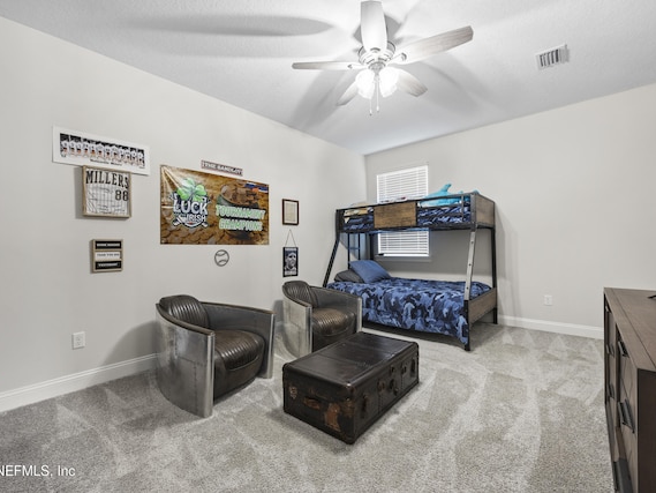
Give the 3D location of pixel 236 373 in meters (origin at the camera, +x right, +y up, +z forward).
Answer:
(-0.65, -0.89, 2.14)

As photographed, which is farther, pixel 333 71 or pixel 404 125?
pixel 404 125

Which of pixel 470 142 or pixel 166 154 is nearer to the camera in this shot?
pixel 166 154

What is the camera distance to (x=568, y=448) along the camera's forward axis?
64.2 inches

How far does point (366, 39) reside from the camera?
2008mm

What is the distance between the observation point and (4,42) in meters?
1.98

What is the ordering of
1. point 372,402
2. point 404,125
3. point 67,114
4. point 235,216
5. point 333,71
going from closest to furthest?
point 372,402 < point 67,114 < point 333,71 < point 235,216 < point 404,125

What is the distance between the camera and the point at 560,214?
3.61 metres

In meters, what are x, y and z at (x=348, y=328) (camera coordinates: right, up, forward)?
(0.21, -0.85, 3.20)

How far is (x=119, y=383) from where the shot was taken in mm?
2350

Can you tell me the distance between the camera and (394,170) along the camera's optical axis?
194 inches

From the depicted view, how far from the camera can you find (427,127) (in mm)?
4046

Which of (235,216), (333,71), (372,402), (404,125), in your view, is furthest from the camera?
(404,125)

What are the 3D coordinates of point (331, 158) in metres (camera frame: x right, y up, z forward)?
(0.04, 1.31, 4.59)

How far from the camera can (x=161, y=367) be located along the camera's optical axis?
220 centimetres

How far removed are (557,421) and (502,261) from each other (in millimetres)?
2436

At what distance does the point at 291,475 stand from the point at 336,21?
8.89 feet

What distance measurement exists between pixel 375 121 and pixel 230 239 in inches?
89.5

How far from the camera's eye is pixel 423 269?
15.2ft

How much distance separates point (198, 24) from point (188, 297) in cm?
208

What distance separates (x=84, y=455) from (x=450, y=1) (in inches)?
131

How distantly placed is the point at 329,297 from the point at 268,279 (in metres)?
0.77

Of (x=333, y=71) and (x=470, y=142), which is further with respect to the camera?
(x=470, y=142)
